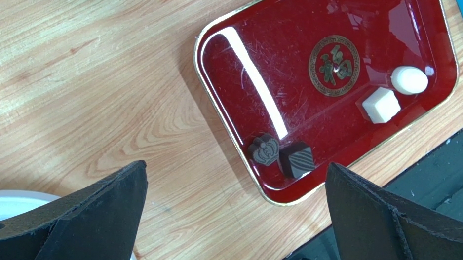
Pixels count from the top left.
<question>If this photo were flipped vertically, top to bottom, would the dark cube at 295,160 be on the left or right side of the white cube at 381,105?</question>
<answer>left</answer>
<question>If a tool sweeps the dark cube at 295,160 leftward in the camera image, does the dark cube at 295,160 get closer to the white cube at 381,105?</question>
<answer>no</answer>
